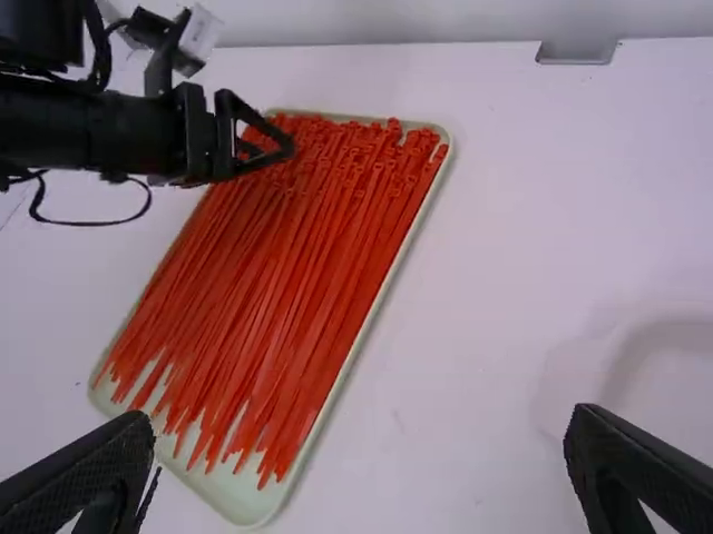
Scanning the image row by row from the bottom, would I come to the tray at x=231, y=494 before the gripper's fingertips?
Yes.
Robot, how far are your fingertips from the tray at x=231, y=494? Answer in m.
Approximately 0.291m.
